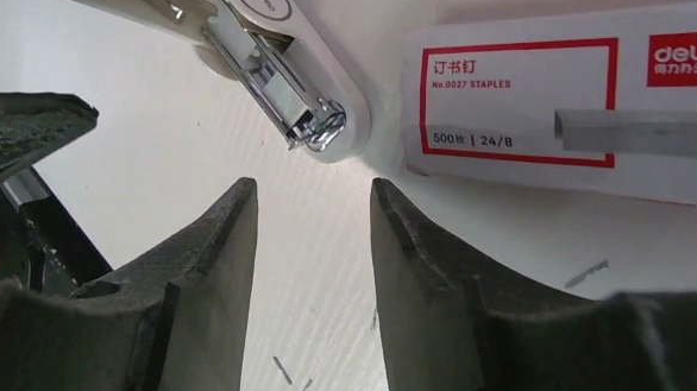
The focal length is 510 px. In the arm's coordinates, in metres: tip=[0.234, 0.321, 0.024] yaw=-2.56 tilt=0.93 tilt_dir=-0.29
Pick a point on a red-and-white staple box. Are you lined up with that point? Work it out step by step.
Red-and-white staple box: pixel (577, 98)
Spot straight below the gripper: (354, 171)
Gap right in the picture: about 0.066 m
Gap up in the picture: about 0.033 m
Picture right, in the arm's axes = (cos(yaw), sin(yaw)) = (cos(-2.56), sin(-2.56)) = (-0.836, -0.549)
Picture up, in the arm's axes = (-sin(yaw), cos(yaw)) = (0.549, -0.836)
Move = gap right * picture right + gap up * picture up = 0.066 * (-0.836, -0.549) + 0.033 * (0.549, -0.836) = (-0.037, -0.064) m
Target = tip + move = (0.234, 0.321) + (-0.037, -0.064) = (0.197, 0.257) m
Distance to move = sqrt((-0.037)^2 + (-0.064)^2) = 0.074 m
Lined up (within 0.02 m)? 0.074 >= 0.02, so no
